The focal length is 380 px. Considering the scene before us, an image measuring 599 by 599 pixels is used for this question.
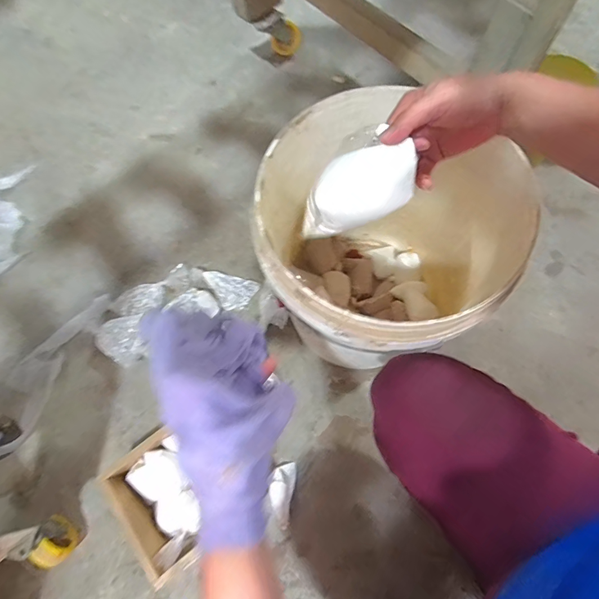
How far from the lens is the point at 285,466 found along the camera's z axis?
2.120 ft

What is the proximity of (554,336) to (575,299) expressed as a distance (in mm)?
97

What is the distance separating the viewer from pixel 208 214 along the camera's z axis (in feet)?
2.696

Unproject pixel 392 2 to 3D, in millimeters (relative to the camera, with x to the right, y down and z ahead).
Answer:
(274, -880, 1111)

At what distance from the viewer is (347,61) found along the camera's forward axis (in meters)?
0.943

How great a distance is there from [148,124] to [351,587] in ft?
3.414

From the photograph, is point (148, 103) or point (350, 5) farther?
point (148, 103)

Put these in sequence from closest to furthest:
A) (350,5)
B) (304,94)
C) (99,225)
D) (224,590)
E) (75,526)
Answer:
(224,590), (75,526), (350,5), (99,225), (304,94)

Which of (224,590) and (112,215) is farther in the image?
(112,215)

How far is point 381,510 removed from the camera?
625mm

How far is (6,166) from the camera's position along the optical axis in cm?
88.4

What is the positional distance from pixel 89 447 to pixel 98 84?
2.895 ft

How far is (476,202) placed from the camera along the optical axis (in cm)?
52.1

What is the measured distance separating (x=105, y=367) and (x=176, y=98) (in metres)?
0.673

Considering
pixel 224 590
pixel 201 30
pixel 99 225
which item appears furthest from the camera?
pixel 201 30

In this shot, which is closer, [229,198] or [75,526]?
[75,526]

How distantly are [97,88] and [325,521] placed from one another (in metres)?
1.119

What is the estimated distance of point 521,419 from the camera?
0.392 metres

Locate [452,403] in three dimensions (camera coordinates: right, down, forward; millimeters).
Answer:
(163, 111, 399)

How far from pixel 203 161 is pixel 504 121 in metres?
0.688

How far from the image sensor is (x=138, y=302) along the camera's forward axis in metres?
0.753

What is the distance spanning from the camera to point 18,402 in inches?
27.26

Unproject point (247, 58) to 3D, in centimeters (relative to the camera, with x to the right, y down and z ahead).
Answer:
(-13.7, -63.1, 98.3)
